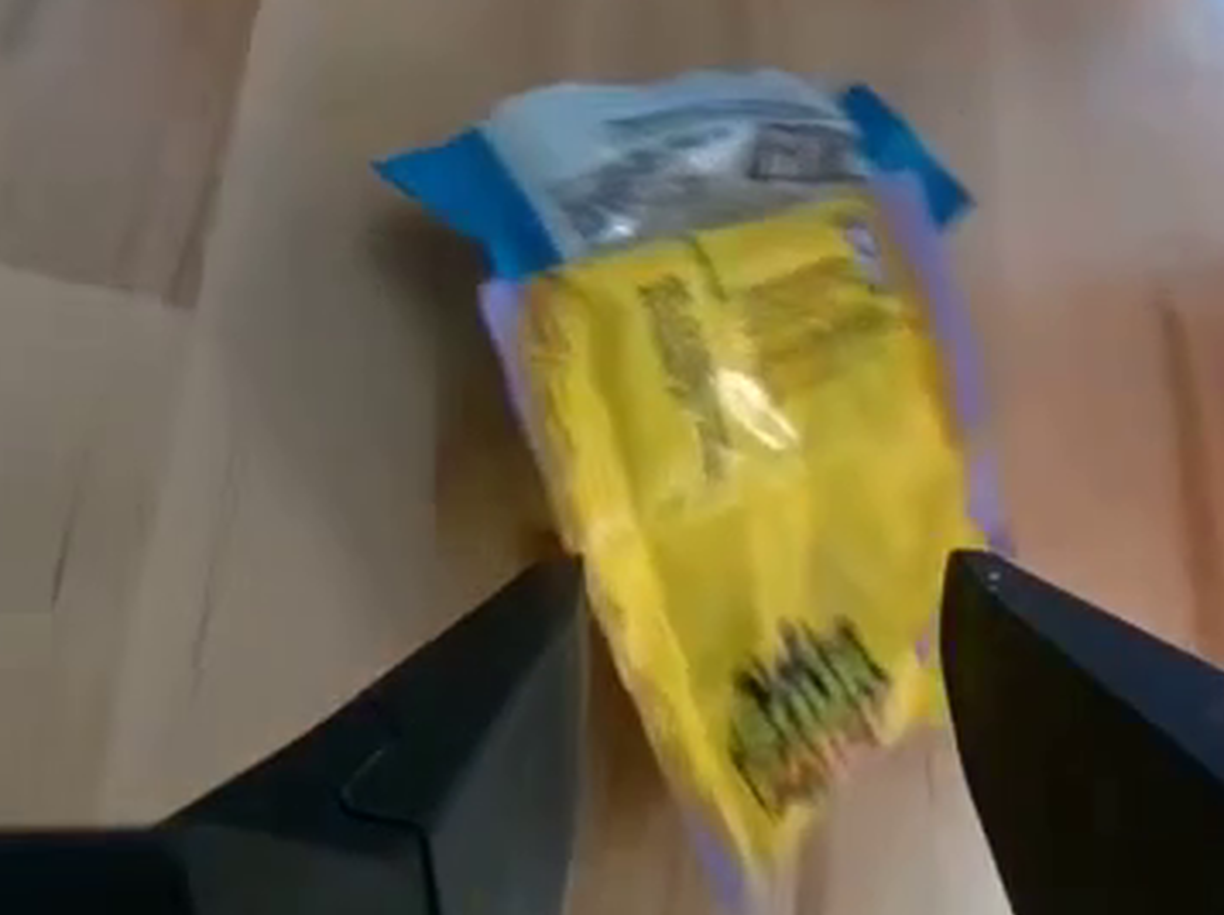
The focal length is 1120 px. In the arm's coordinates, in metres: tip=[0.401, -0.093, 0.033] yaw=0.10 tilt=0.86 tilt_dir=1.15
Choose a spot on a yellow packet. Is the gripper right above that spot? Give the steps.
Yellow packet: pixel (756, 491)
Going straight down, the gripper lands at: (664, 631)
Error right in the picture ≈ 0.011 m
Error up in the picture ≈ 0.018 m
Picture right, in the arm's axes = (cos(yaw), sin(yaw)) = (cos(0.10), sin(0.10)) = (0.995, 0.100)
Picture up, in the arm's axes = (-sin(yaw), cos(yaw)) = (-0.100, 0.995)
Move = error right × picture right + error up × picture up = 0.011 × (0.995, 0.100) + 0.018 × (-0.100, 0.995) = (0.009, 0.019) m
Goal = tip + move = (0.401, -0.093) + (0.009, 0.019) = (0.410, -0.074) m
Distance to move = √(0.009² + 0.019²) = 0.021 m
Lined up (within 0.02 m)? 0.021 ≥ 0.02, so no
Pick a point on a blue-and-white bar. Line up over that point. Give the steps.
Blue-and-white bar: pixel (673, 135)
Going straight down, the gripper lands at: (664, 631)
Error right in the picture ≈ -0.003 m
Error up in the picture ≈ 0.064 m
Picture right, in the arm's axes = (cos(yaw), sin(yaw)) = (cos(0.10), sin(0.10)) = (0.995, 0.100)
Picture up, in the arm's axes = (-sin(yaw), cos(yaw)) = (-0.100, 0.995)
Move = error right × picture right + error up × picture up = -0.003 × (0.995, 0.100) + 0.064 × (-0.100, 0.995) = (-0.009, 0.063) m
Goal = tip + move = (0.401, -0.093) + (-0.009, 0.063) = (0.392, -0.030) m
Distance to move = √((-0.009)² + 0.063²) = 0.064 m
Lined up already (within 0.02 m)? 0.064 ≥ 0.02, so no
